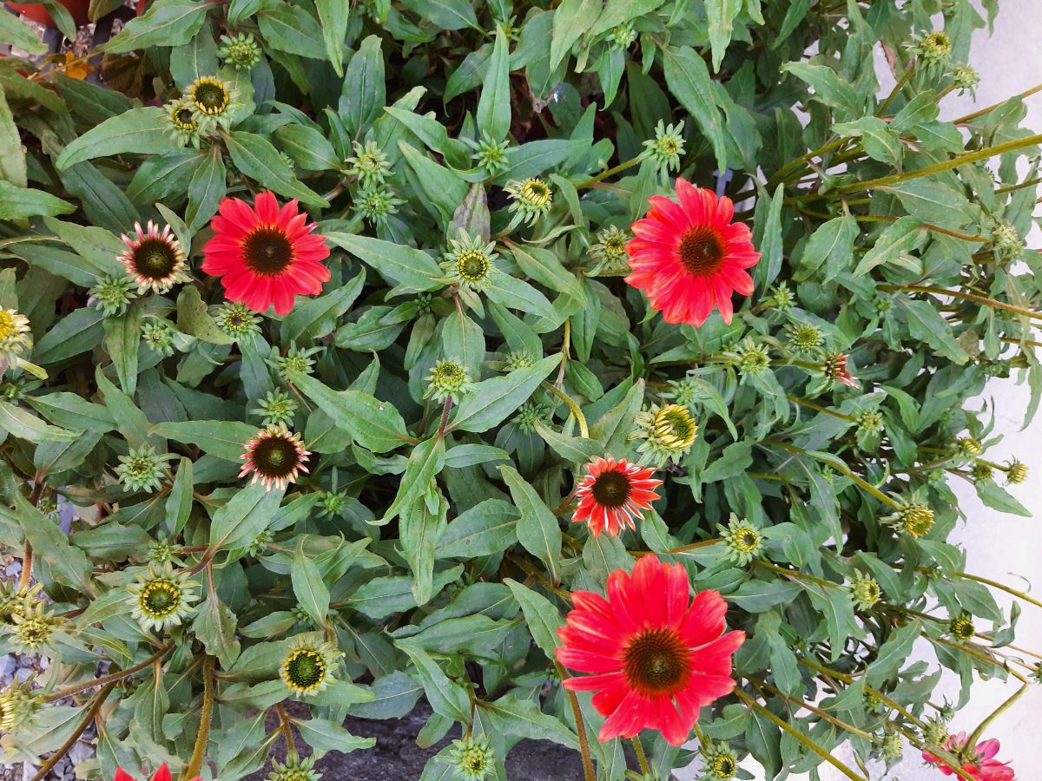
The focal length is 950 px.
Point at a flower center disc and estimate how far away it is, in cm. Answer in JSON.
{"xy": [657, 662], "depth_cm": 44.0}
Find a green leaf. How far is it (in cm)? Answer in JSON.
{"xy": [696, 95], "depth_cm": 55.0}
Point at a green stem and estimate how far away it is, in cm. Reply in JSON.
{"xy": [840, 469], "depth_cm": 58.6}
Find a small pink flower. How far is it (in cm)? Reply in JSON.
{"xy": [614, 495], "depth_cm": 46.6}
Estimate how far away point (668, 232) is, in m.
0.490
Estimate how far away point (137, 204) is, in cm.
51.9
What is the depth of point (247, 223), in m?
0.472
